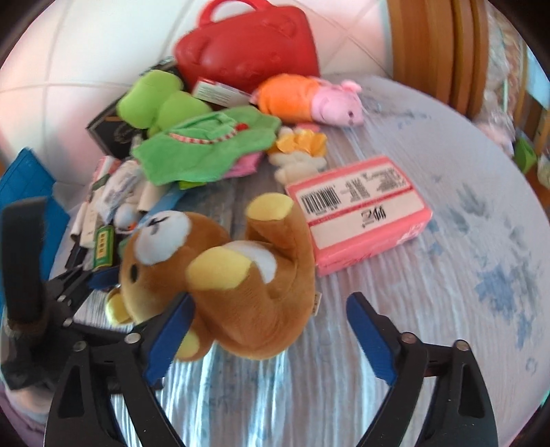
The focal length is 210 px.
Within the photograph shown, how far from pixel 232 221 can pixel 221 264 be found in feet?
0.532

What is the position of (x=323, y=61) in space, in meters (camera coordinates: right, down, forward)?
(0.153, -0.510, 0.453)

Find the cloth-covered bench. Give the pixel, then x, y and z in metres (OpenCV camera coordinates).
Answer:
[446,241], at (0.188, 0.007, 0.169)

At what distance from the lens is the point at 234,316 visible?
9.7 centimetres

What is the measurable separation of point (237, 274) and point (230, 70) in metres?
0.412

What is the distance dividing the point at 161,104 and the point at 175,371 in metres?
0.413

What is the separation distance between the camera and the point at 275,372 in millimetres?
153

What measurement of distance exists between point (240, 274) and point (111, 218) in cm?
30.4

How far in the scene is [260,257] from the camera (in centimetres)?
13.4

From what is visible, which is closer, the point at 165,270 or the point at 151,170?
the point at 165,270

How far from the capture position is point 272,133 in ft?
0.825

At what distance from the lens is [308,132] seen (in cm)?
24.6

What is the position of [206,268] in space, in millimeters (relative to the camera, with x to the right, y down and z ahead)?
(-30, 16, 95)

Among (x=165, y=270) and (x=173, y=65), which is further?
(x=173, y=65)

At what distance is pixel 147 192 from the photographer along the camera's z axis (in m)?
0.274

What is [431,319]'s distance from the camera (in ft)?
0.452

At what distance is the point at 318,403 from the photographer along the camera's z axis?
0.129 meters

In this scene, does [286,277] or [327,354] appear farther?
[327,354]
